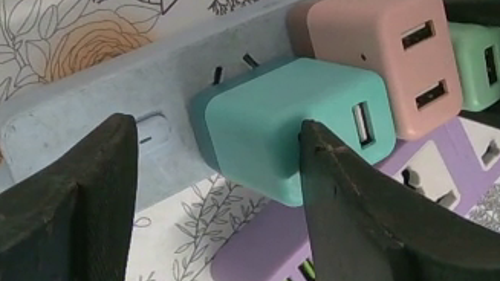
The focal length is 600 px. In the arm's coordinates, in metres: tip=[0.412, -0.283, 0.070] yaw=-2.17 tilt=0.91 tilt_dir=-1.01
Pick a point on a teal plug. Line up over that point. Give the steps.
Teal plug: at (286, 130)
Spot straight below the gripper: (163, 110)
Error right in the image ≈ 0.016 m
Error up in the image ≈ 0.000 m
Image right, in the arm's axes = (cos(yaw), sin(yaw)) = (cos(-2.17), sin(-2.17)) = (-0.564, -0.826)
Image up, in the arm's axes = (-sin(yaw), cos(yaw)) = (0.826, -0.564)
Move = error right × image right + error up × image up = 0.016 × (-0.564, -0.826) + 0.000 × (0.826, -0.564) = (-0.009, -0.013) m
New position = tip + move = (0.412, -0.283) + (-0.009, -0.013) = (0.403, -0.296) m
Distance to move = √((-0.009)² + (-0.013)²) = 0.016 m
Lined up before the move (within 0.02 m)? 0.016 < 0.02, so yes
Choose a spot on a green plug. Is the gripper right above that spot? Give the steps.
Green plug: at (490, 64)
Spot straight below the gripper: (163, 110)
Error right in the image ≈ 0.089 m
Error up in the image ≈ 0.013 m
Image right, in the arm's axes = (cos(yaw), sin(yaw)) = (cos(-2.17), sin(-2.17)) = (-0.564, -0.826)
Image up, in the arm's axes = (-sin(yaw), cos(yaw)) = (0.826, -0.564)
Move = error right × image right + error up × image up = 0.089 × (-0.564, -0.826) + 0.013 × (0.826, -0.564) = (-0.039, -0.081) m
New position = tip + move = (0.412, -0.283) + (-0.039, -0.081) = (0.373, -0.364) m
Distance to move = √((-0.039)² + (-0.081)²) = 0.090 m
Lined up (within 0.02 m)? 0.090 ≥ 0.02, so no
